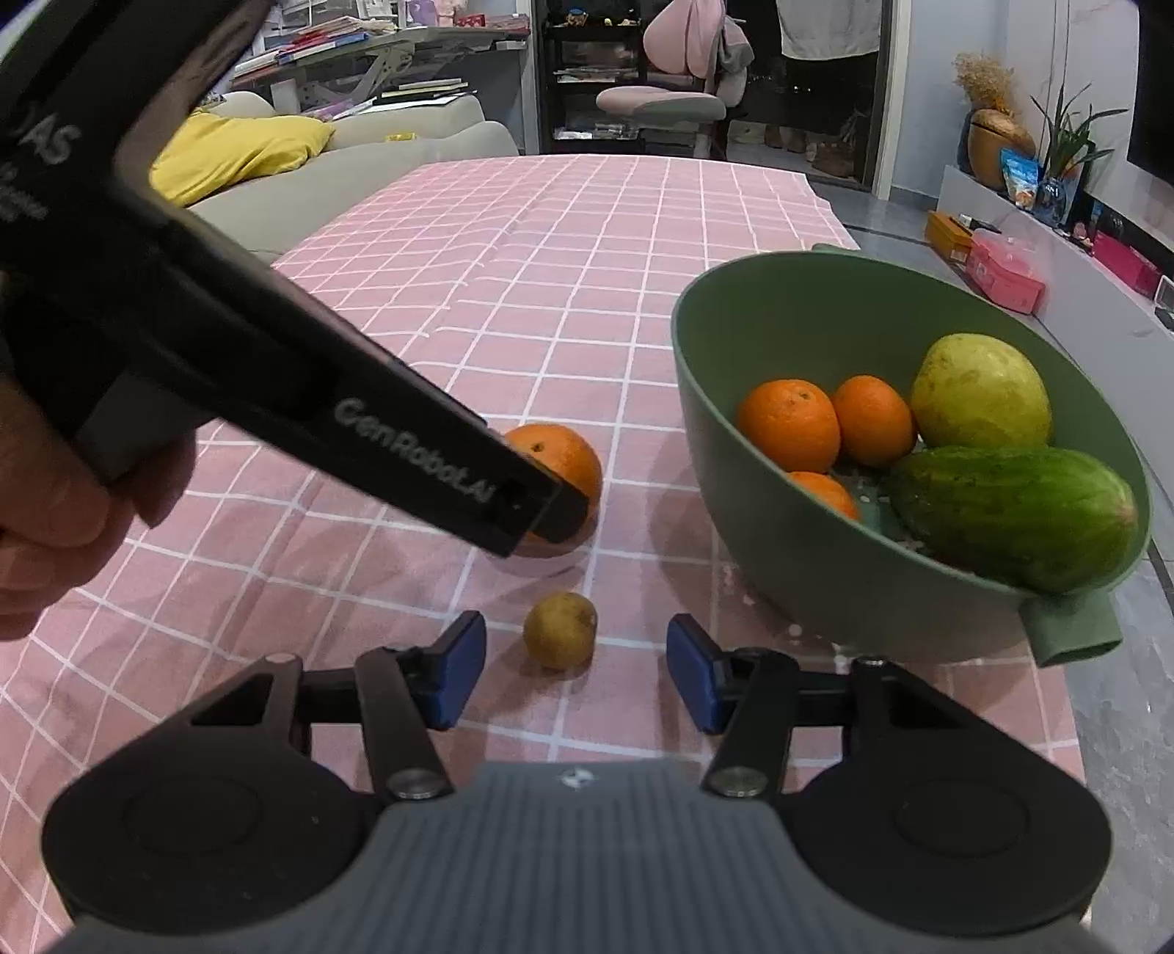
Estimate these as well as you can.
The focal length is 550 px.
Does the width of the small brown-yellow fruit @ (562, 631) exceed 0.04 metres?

No.

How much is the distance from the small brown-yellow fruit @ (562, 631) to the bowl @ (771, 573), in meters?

0.064 metres.

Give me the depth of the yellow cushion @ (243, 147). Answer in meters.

0.813 metres.

